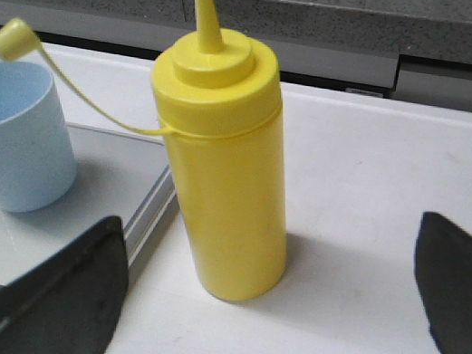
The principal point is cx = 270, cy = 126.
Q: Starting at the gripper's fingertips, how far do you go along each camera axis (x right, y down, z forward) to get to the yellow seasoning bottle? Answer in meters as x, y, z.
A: (-0.026, -0.052, 0.075)
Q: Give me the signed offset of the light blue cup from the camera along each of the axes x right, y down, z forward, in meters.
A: (-0.147, 0.019, 0.274)
